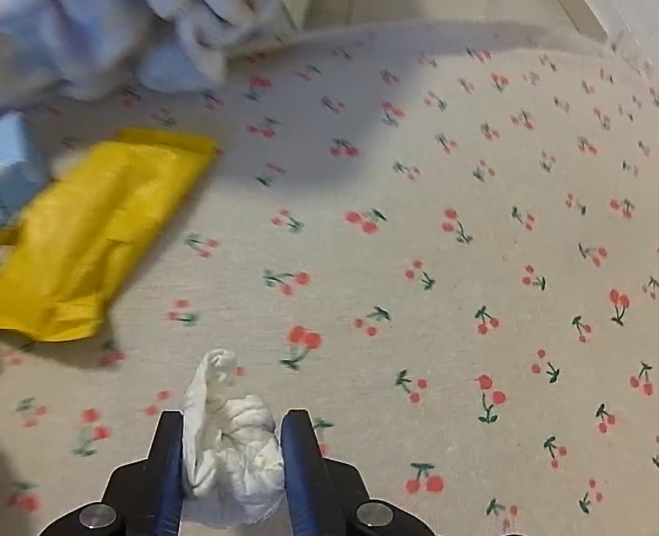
depth check: pixel [421, 413] vs pixel [346, 241], which is farther
pixel [346, 241]
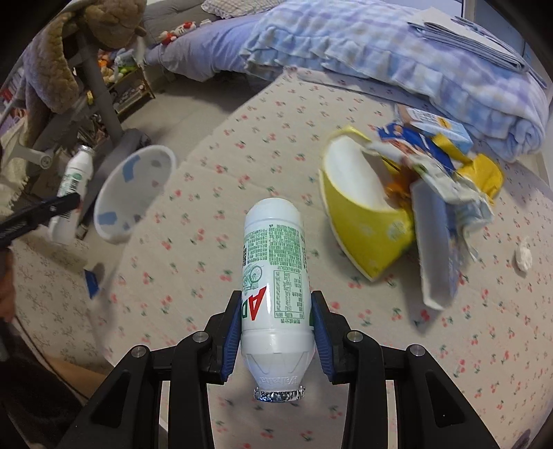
depth check: pixel [279, 307] vs pixel [321, 278], which is farther
pixel [321, 278]
